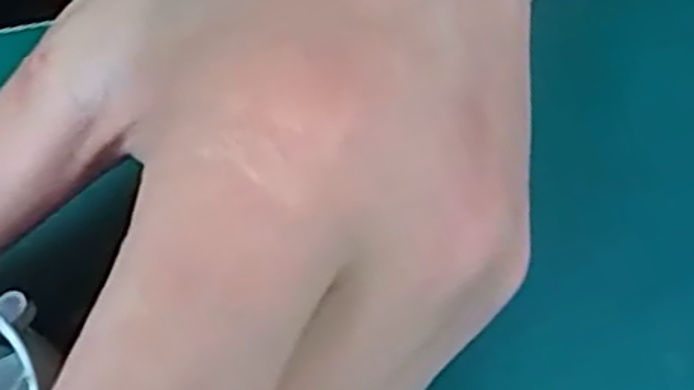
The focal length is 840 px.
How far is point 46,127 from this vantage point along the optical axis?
140mm

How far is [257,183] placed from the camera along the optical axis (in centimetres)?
9.5

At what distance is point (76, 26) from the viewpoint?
0.139 meters

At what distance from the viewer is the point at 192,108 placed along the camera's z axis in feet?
0.331

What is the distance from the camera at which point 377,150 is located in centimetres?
9.9

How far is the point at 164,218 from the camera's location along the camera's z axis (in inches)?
3.86

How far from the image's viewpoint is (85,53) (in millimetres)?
137

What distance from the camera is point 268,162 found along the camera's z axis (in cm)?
9.6
